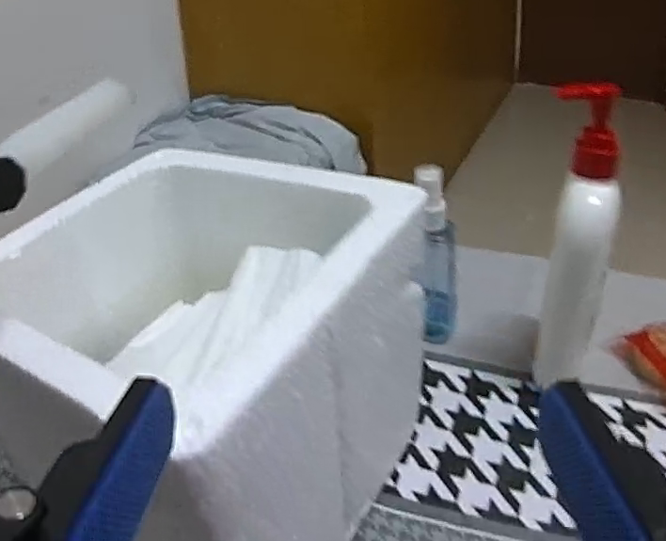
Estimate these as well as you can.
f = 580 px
Check whether the distance from the camera to pixel 446,107 exceeds 420 cm. Return a boolean.
Answer:
False
Is distance camera to the black-and-white houndstooth cloth near 496,468 smaller than 70 cm? Return a boolean.
Answer:
True
Determine the distance from pixel 446,107 to the black-and-white houndstooth cloth near 496,468. Use centimeters. Roughly is fine.
Answer:
199
please estimate depth for the strip near 71,131
Use centimeters. Roughly is fine.
Answer:
19
